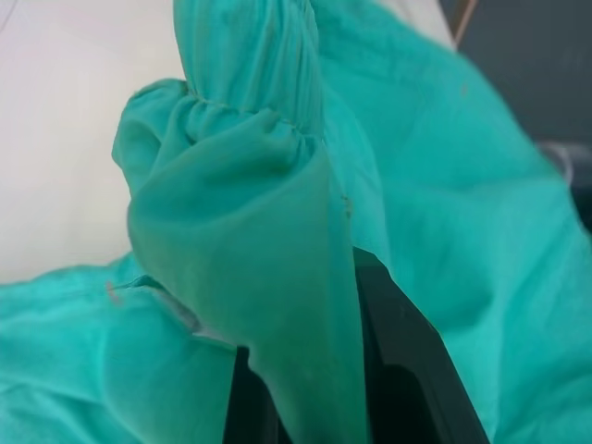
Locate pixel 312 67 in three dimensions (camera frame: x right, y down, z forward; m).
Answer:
(0.004, -0.037, 0.086)

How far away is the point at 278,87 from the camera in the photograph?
0.082m

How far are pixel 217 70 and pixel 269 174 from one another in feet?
0.099

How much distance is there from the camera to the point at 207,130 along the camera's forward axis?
7.9cm

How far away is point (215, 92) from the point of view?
0.272ft

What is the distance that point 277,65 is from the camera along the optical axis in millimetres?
81

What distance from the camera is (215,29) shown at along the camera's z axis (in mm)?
82

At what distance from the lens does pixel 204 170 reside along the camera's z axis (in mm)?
70

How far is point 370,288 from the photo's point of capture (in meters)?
0.068

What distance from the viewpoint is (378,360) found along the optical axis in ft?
0.200

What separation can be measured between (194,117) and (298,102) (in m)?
0.024

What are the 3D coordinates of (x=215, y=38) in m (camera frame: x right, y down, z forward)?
(-0.018, -0.042, 0.082)

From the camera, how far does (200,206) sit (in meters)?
0.068

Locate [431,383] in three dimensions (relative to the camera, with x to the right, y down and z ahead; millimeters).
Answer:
(22, 26, 58)

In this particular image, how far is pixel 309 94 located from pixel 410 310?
5.3 centimetres

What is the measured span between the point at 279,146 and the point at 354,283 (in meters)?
0.031
